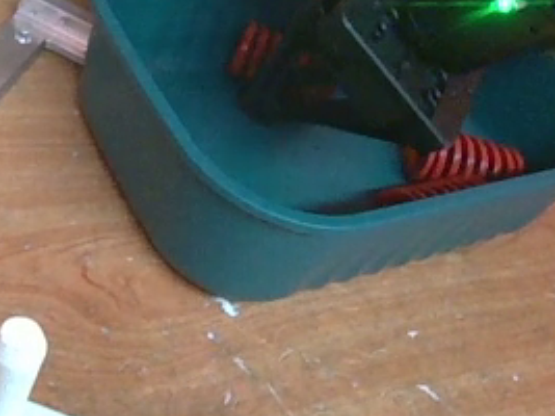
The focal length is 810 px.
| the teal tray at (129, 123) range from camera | 30 cm |
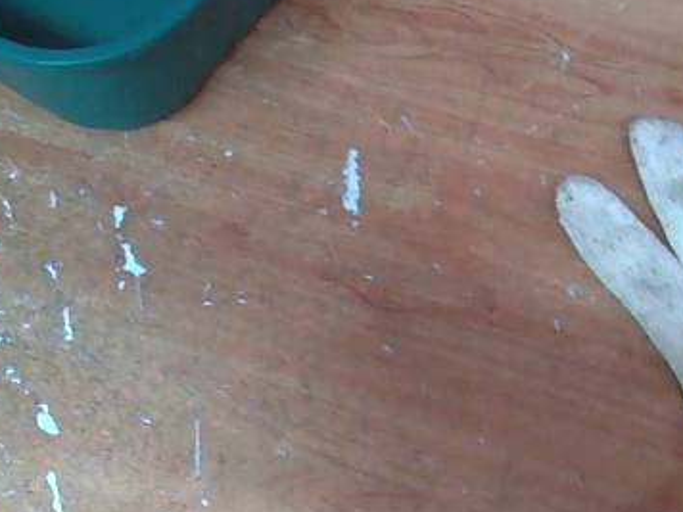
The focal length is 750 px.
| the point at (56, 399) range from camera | 25 cm |
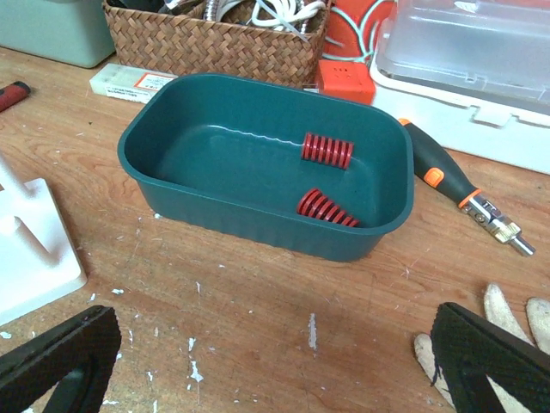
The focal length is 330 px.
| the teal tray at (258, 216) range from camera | 26 cm |
